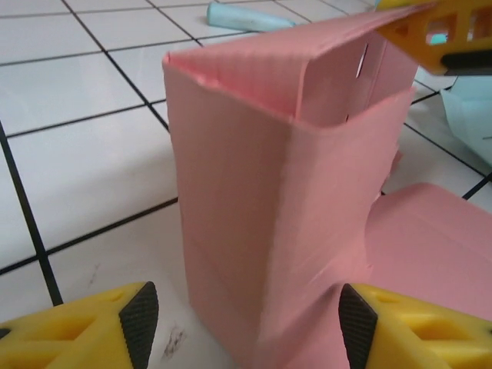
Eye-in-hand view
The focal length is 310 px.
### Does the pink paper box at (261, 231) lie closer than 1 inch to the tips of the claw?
No

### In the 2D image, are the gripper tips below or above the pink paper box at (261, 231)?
Below

